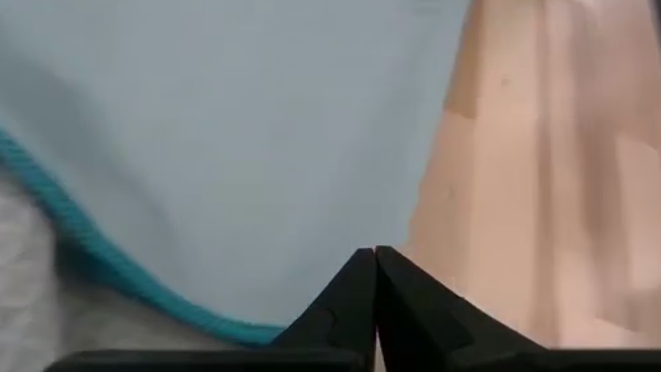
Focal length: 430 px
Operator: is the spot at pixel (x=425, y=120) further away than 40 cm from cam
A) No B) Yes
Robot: A)
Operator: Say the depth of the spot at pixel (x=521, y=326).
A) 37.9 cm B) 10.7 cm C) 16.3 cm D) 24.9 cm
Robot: C)
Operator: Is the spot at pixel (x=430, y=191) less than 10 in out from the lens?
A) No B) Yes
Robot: B)
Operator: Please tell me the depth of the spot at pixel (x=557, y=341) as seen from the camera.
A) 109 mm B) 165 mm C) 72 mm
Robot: B)
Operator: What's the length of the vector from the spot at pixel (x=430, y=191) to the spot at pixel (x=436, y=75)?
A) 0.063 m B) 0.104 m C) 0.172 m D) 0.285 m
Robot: A)
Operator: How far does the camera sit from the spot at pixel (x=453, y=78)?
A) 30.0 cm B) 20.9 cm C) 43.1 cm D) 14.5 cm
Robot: B)
